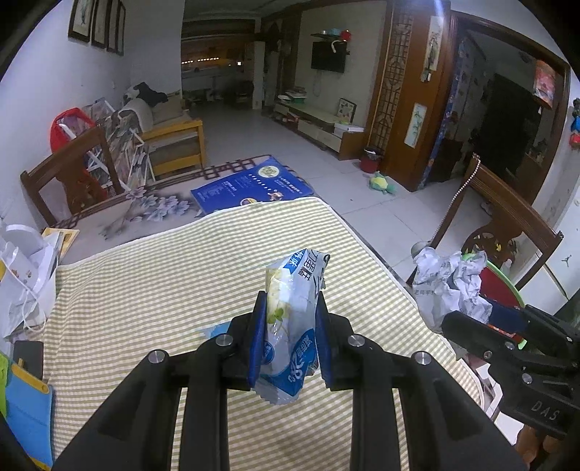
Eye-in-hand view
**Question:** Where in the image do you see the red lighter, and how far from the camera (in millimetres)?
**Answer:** I can't spot any red lighter.

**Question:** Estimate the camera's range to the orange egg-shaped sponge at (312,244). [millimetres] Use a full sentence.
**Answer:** This photo doesn't show any orange egg-shaped sponge.

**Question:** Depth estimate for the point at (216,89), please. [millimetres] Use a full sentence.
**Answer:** From where the picture was taken, the point at (216,89) is about 4370 mm away.

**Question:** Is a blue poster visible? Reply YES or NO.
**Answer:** YES

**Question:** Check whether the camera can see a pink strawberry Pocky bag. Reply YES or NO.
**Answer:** NO

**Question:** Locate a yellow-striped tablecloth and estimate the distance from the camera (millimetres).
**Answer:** (162,290), 321 mm

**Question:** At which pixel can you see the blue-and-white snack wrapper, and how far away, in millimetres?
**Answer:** (290,326), 105 mm

